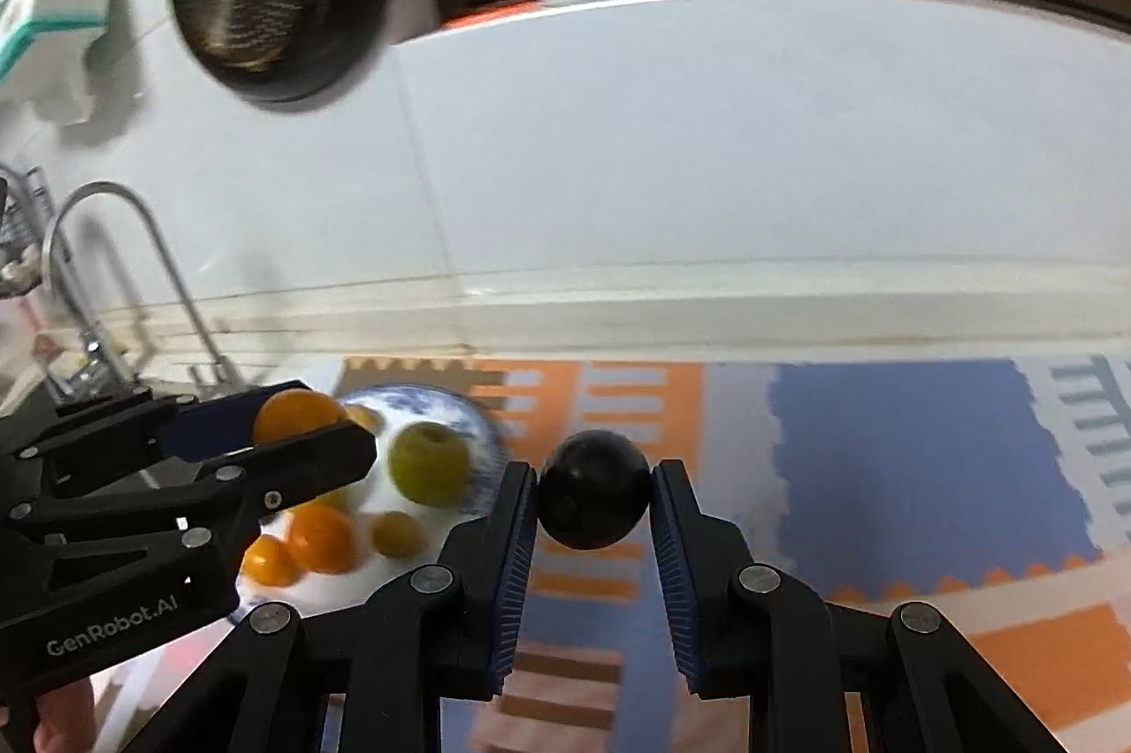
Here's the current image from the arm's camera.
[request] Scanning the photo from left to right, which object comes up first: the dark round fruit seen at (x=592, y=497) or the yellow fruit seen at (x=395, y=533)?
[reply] the yellow fruit
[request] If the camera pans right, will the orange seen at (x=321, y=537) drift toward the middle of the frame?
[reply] no
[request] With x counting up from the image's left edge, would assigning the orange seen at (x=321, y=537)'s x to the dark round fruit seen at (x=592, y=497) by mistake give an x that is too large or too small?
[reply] too small
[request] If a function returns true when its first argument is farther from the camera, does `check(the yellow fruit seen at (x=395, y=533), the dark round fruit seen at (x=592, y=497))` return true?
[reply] yes
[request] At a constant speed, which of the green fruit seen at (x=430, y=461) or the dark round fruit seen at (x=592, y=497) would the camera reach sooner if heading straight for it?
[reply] the dark round fruit
